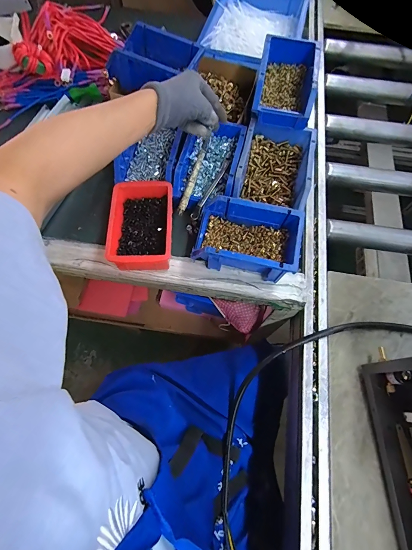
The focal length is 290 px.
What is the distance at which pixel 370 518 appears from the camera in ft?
1.25

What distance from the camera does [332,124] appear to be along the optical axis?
0.69 m

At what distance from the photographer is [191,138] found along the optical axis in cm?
51.6

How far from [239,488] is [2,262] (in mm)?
549

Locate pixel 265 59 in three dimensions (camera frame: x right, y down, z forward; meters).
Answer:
(0.100, -0.365, 0.484)

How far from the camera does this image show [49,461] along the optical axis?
14.7cm

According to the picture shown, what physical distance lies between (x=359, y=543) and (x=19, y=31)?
1014mm

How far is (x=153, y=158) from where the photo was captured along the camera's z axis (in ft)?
1.77

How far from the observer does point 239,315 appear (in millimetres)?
624

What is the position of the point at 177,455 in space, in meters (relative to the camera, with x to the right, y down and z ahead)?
(-0.041, 0.260, 0.413)

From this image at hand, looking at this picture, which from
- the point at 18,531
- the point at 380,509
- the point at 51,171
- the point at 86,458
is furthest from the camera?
the point at 380,509

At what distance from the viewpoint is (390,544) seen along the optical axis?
1.215 feet

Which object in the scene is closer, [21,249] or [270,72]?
[21,249]

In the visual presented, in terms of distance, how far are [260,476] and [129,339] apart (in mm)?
788

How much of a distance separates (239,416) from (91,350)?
2.666 feet

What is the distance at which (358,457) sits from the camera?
0.41m

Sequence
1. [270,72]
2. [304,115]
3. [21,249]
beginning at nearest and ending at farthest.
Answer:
[21,249] < [304,115] < [270,72]

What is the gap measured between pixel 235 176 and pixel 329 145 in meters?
0.74

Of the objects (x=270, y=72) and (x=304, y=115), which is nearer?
(x=304, y=115)

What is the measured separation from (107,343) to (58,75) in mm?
918

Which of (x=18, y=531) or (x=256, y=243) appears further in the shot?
(x=256, y=243)

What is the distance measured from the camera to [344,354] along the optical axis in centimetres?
46.2

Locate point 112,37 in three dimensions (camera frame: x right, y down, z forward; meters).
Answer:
(-0.219, -0.557, 0.670)
